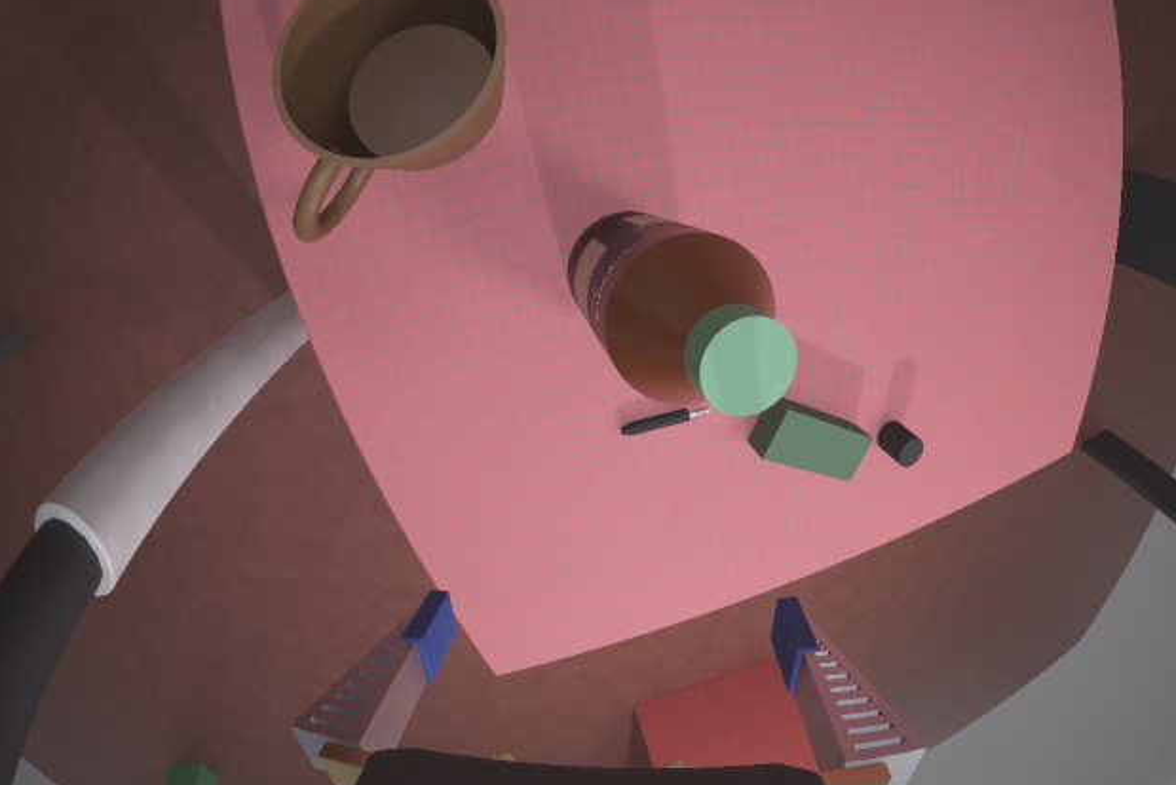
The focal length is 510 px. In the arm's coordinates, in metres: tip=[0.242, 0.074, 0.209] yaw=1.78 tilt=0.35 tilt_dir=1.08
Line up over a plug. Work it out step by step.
Plug: at (660, 421)
Spot straight below the gripper: (554, 416)
Error right in the image ≈ 0.061 m
Error up in the image ≈ -0.007 m
Image right, in the arm's axes = (cos(yaw), sin(yaw)) = (cos(1.78), sin(1.78)) = (-0.208, 0.978)
Image up, in the arm's axes = (-sin(yaw), cos(yaw)) = (-0.978, -0.208)
Move = error right · image right + error up · image up = 0.061 · (-0.208, 0.978) + (-0.007) · (-0.978, -0.208) = (-0.006, 0.061) m
Goal = tip + move = (0.242, 0.074) + (-0.006, 0.061) = (0.236, 0.135) m
Distance to move = √((-0.006)² + 0.061²) = 0.061 m
Lined up before the move (within 0.02 m)? 0.061 ≥ 0.02, so no
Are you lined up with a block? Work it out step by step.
Block: at (810, 440)
Spot straight below the gripper: (554, 416)
Error right in the image ≈ 0.158 m
Error up in the image ≈ -0.023 m
Image right, in the arm's axes = (cos(yaw), sin(yaw)) = (cos(1.78), sin(1.78)) = (-0.208, 0.978)
Image up, in the arm's axes = (-sin(yaw), cos(yaw)) = (-0.978, -0.208)
Move = error right · image right + error up · image up = 0.158 · (-0.208, 0.978) + (-0.023) · (-0.978, -0.208) = (-0.010, 0.159) m
Goal = tip + move = (0.242, 0.074) + (-0.010, 0.159) = (0.232, 0.233) m
Distance to move = √((-0.010)² + 0.159²) = 0.159 m
Lined up (within 0.02 m)? 0.159 ≥ 0.02, so no
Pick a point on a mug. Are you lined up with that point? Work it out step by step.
Mug: at (388, 75)
Spot straight below the gripper: (554, 416)
Error right in the image ≈ -0.073 m
Error up in the image ≈ 0.192 m
Image right, in the arm's axes = (cos(yaw), sin(yaw)) = (cos(1.78), sin(1.78)) = (-0.208, 0.978)
Image up, in the arm's axes = (-sin(yaw), cos(yaw)) = (-0.978, -0.208)
Move = error right · image right + error up · image up = -0.073 · (-0.208, 0.978) + 0.192 · (-0.978, -0.208) = (-0.173, -0.111) m
Goal = tip + move = (0.242, 0.074) + (-0.173, -0.111) = (0.069, -0.037) m
Distance to move = √((-0.173)² + (-0.111)²) = 0.206 m
Lined up (within 0.02 m)? 0.206 ≥ 0.02, so no
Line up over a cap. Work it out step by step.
Cap: at (899, 443)
Spot straight below the gripper: (554, 416)
Error right in the image ≈ 0.242 m
Error up in the image ≈ -0.037 m
Image right, in the arm's axes = (cos(yaw), sin(yaw)) = (cos(1.78), sin(1.78)) = (-0.208, 0.978)
Image up, in the arm's axes = (-sin(yaw), cos(yaw)) = (-0.978, -0.208)
Move = error right · image right + error up · image up = 0.242 · (-0.208, 0.978) + (-0.037) · (-0.978, -0.208) = (-0.014, 0.244) m
Goal = tip + move = (0.242, 0.074) + (-0.014, 0.244) = (0.228, 0.318) m
Distance to move = √((-0.014)² + 0.244²) = 0.244 m
Lined up before the move (within 0.02 m)? 0.244 ≥ 0.02, so no
